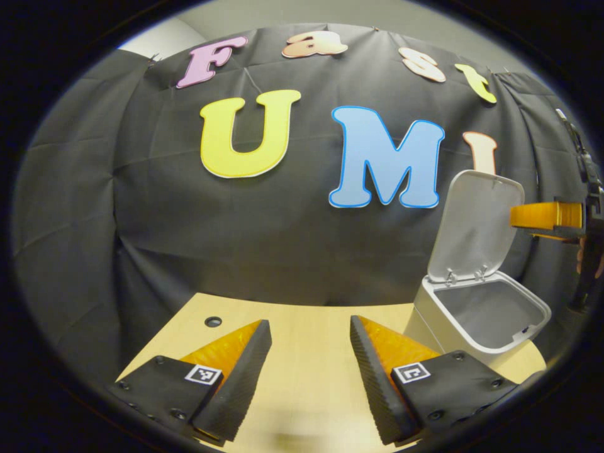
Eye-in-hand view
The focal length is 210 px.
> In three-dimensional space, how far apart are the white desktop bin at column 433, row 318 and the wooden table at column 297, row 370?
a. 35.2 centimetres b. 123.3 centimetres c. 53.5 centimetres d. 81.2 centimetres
a
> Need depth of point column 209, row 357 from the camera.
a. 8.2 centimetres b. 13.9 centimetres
a
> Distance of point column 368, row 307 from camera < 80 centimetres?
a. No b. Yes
b
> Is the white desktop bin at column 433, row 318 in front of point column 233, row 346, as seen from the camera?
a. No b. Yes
a
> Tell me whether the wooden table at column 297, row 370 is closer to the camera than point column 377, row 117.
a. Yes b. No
a
